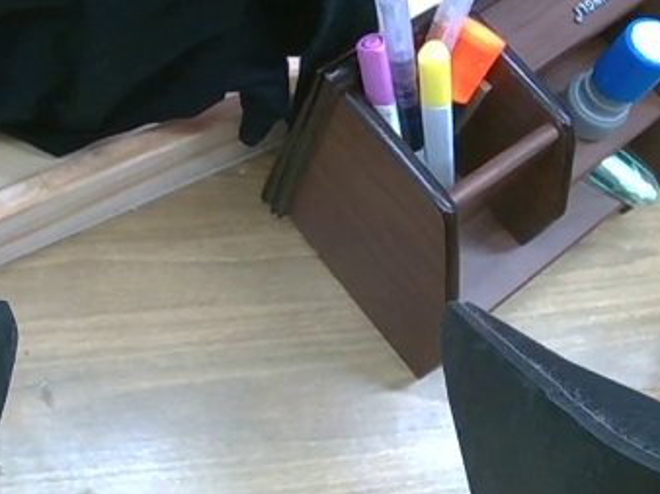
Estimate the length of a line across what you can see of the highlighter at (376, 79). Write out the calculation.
Actual span ~ 3.7 cm
Edges: (369, 36), (383, 117)
Span in pixels = sqrt((383 - 369)**2 + (117 - 36)**2) = 82 px
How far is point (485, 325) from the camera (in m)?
0.129
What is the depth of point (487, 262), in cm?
40.4
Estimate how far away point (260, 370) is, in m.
0.412
